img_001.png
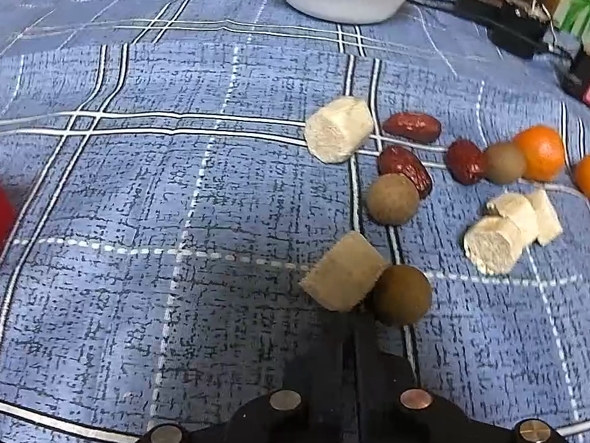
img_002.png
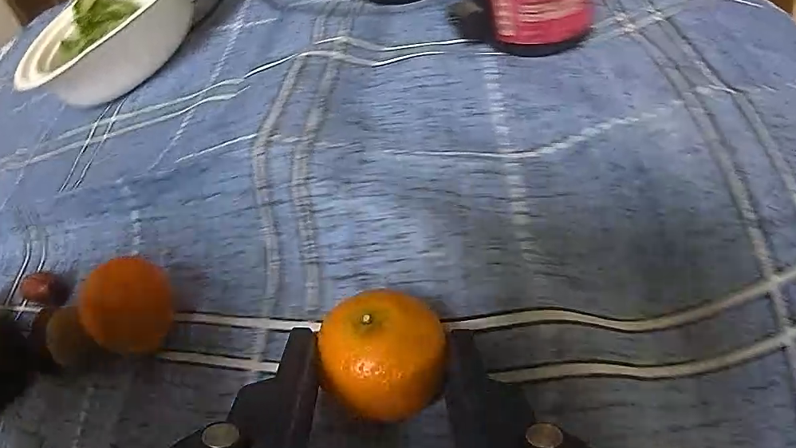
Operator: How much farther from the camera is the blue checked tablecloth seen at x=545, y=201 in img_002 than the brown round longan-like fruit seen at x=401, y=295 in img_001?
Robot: 2.6 centimeters
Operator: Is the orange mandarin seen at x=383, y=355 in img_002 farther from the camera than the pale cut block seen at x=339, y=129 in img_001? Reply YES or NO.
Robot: NO
